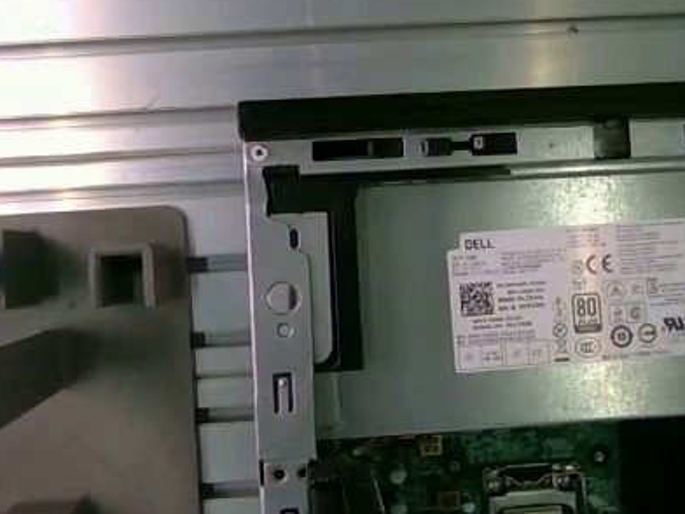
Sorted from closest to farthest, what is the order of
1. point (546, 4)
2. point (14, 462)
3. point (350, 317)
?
point (350, 317)
point (14, 462)
point (546, 4)

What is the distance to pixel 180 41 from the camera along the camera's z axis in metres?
0.362

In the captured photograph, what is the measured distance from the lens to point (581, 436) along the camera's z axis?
1.192 feet

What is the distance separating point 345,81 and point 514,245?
0.186m

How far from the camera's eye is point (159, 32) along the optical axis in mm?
361

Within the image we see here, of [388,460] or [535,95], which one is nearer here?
[535,95]

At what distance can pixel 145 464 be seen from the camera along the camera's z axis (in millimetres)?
359

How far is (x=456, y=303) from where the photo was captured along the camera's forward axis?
214mm

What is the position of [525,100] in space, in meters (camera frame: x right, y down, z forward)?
(0.054, -0.046, 0.205)

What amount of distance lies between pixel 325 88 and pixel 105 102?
0.118 metres

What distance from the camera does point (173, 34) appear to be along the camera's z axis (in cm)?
36.1

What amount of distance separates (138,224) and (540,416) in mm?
228

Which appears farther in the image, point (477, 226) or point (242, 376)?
point (242, 376)

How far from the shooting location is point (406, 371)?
21.3 cm

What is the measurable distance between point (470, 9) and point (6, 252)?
27.1cm

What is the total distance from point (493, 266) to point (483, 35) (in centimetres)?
20.5

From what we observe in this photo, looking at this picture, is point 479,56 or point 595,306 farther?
point 479,56

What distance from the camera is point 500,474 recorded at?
1.172 ft

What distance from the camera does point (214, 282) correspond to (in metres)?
0.365

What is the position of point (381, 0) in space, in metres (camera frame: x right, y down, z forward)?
(0.021, -0.139, 0.371)

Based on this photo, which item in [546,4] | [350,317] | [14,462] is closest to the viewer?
[350,317]

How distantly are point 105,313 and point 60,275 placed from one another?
3.1 centimetres

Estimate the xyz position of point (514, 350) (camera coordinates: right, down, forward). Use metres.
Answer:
(0.052, 0.028, 0.216)
